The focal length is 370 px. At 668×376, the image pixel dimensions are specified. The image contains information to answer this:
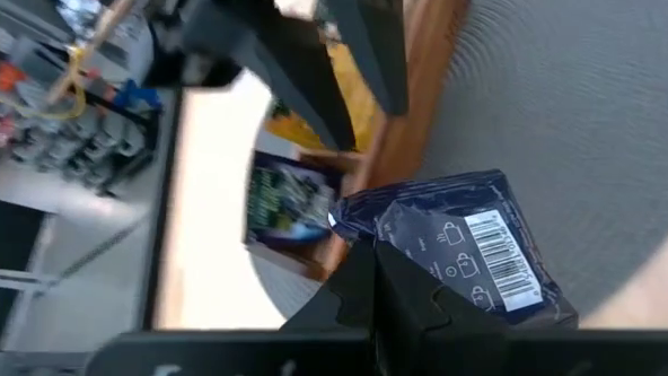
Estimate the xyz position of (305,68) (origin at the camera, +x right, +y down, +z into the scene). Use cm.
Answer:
(-1.1, -4.7, 14.6)

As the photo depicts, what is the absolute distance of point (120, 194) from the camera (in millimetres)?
3274

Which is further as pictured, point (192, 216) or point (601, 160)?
point (192, 216)

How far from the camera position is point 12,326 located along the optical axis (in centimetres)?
380.7

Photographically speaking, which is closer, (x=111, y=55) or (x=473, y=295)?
(x=473, y=295)

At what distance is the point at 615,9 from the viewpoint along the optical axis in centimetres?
21.0

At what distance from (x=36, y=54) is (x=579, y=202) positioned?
2.765 m

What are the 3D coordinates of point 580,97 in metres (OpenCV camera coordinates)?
(0.141, -0.052, 0.206)

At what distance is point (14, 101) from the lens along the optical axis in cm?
226.6

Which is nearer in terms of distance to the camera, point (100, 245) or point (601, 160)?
point (601, 160)

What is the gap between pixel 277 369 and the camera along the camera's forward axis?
0.111 feet

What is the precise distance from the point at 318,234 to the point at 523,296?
156 mm

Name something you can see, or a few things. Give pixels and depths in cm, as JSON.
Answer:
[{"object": "dark blue sachet", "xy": [473, 255], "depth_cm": 10.5}]

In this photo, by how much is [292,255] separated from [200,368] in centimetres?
19.5

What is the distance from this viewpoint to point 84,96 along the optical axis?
2.476 m

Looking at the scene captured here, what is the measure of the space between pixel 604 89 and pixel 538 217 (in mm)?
80

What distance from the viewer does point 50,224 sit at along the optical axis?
4.458m

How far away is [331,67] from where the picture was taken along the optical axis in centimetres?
15.9
